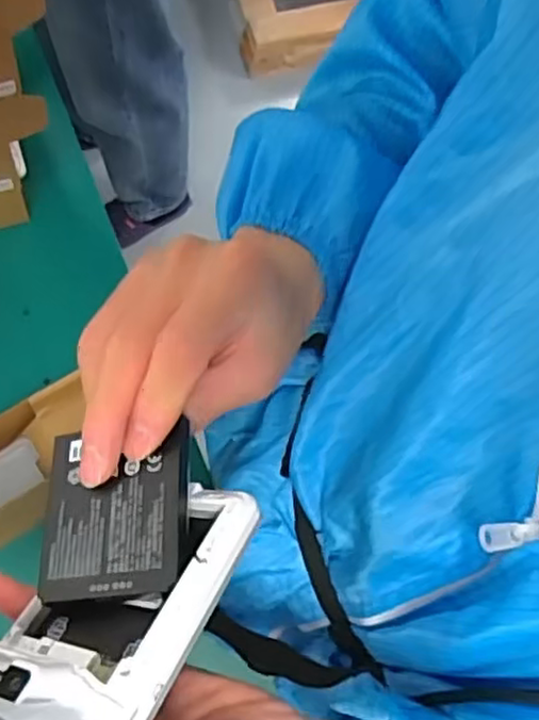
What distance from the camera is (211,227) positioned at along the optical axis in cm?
207.6

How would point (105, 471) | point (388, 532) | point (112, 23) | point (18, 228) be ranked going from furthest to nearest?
point (112, 23), point (18, 228), point (388, 532), point (105, 471)

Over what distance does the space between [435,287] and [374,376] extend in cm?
5.8

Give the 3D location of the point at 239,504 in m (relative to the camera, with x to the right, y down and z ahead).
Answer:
(-0.013, 0.058, 0.290)

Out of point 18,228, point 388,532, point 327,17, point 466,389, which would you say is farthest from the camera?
point 327,17

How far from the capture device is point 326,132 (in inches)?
15.24

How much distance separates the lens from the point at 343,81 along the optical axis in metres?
0.440

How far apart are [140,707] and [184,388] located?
0.376ft

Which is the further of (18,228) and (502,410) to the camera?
(18,228)

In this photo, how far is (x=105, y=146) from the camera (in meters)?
1.332

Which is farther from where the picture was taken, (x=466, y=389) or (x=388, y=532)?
(x=388, y=532)

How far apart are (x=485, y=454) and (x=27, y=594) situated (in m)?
0.203

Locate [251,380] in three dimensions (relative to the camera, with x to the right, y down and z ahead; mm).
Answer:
(-9, 10, 331)

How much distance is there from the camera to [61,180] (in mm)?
802

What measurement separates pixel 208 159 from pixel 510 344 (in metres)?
1.735

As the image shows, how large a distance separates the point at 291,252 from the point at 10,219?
49.9 cm

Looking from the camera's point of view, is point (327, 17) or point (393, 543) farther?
point (327, 17)

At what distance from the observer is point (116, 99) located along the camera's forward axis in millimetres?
1209

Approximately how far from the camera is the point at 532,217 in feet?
0.906

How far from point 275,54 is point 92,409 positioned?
1767 mm

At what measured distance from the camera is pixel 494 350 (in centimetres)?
30.5

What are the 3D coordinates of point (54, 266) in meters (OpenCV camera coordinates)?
(-0.241, -0.104, 0.784)

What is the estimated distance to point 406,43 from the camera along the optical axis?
1.356ft
